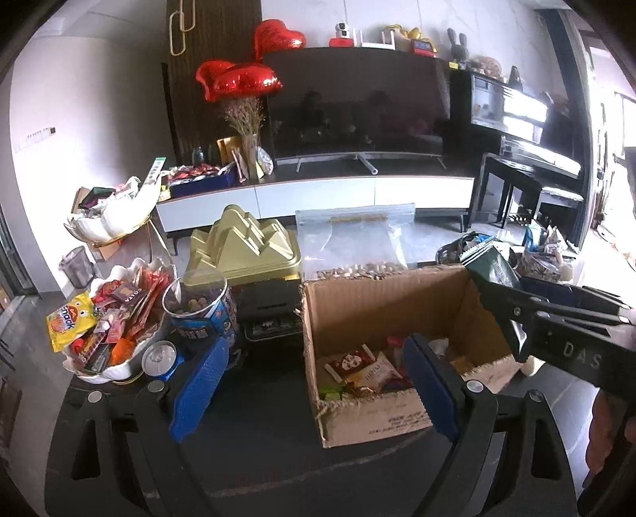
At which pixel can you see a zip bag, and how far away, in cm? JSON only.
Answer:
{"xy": [354, 239], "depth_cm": 40.9}

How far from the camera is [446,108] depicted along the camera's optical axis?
1.196m

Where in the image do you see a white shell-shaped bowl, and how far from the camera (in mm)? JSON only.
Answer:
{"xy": [115, 370], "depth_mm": 224}

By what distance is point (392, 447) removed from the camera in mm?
238

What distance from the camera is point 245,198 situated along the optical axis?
1251 mm

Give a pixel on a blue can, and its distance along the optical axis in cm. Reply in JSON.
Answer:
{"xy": [159, 362], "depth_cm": 23.5}

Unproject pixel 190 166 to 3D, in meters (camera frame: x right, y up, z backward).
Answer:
(-0.793, 0.661, -1.310)

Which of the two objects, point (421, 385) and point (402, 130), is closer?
point (421, 385)

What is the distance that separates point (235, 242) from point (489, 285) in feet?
1.130

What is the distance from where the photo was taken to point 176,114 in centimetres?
121.6

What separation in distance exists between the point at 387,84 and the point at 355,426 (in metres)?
1.630

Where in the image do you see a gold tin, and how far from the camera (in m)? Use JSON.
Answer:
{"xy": [243, 247], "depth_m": 0.376}

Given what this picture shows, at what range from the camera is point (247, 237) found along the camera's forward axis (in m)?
0.378

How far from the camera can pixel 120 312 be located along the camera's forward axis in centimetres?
30.2

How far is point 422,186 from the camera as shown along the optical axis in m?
1.244

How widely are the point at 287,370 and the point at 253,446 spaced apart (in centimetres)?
12.9

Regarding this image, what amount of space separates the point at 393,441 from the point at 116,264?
6.920ft

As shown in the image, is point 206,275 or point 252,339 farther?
point 206,275

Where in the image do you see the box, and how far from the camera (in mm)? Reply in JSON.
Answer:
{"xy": [382, 294], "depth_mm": 291}

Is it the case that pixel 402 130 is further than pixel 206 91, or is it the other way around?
pixel 402 130

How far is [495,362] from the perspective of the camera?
0.159 metres

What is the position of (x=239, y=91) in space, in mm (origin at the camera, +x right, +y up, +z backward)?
(-376, 893, -939)
